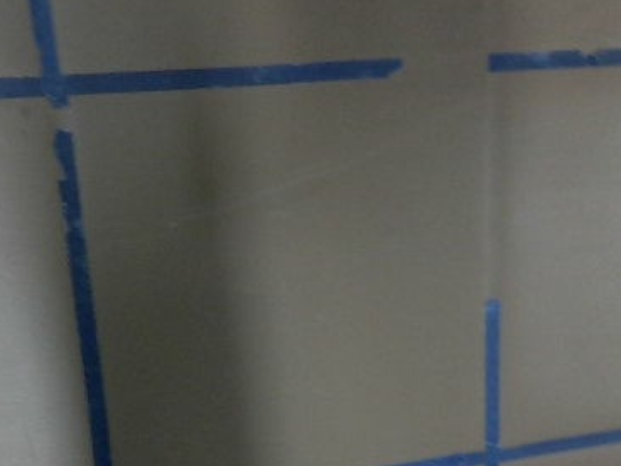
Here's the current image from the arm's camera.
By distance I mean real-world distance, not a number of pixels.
From the spot at x=441, y=135, how far is the spot at x=218, y=65?

Around 0.133 m, point to point.

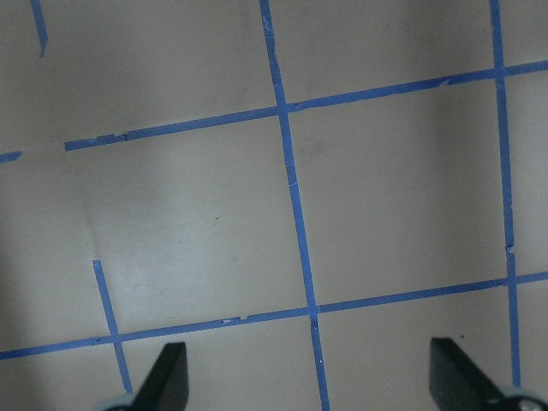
From the spot at x=6, y=217, how far is the spot at x=68, y=209?

Around 0.076 m, point to point.

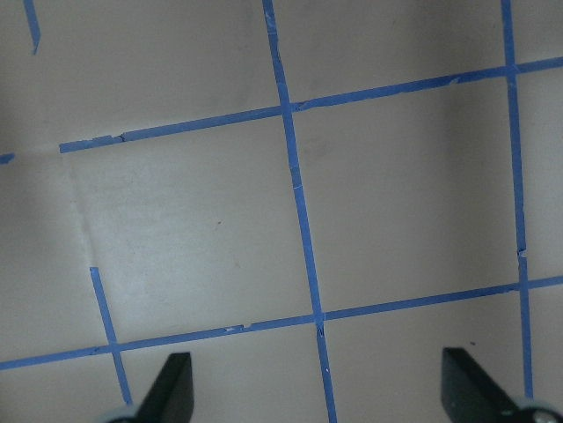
From the spot at x=233, y=394, how far is the spot at x=265, y=264?

Around 0.170 m, point to point.

